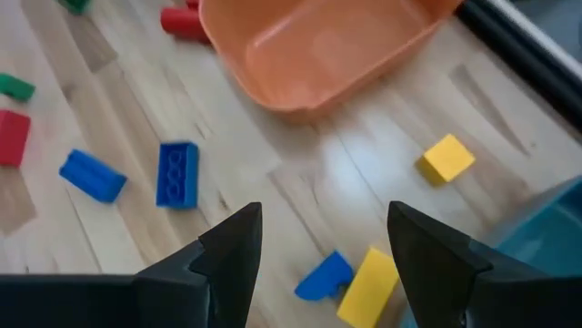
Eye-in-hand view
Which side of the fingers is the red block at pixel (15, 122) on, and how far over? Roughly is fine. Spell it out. three hundred thirty-nine millimetres to the left
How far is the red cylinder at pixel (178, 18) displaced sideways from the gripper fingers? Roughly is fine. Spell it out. one hundred thirty-nine millimetres to the left
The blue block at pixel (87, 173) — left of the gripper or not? yes
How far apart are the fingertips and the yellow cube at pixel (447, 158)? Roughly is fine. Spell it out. one hundred seventy-six millimetres
